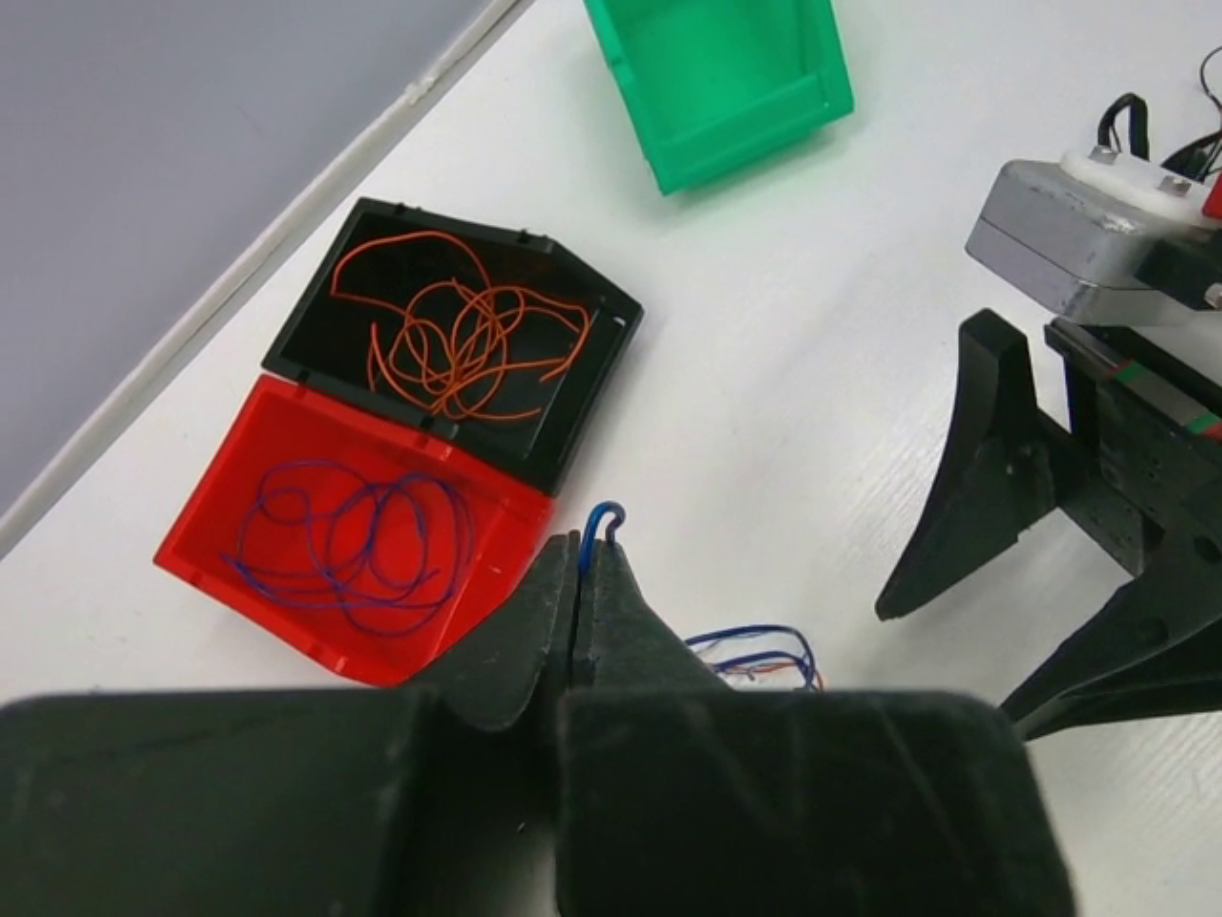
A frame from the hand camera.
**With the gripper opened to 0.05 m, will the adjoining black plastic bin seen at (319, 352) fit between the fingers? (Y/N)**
N

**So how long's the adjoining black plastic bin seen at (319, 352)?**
0.177 m

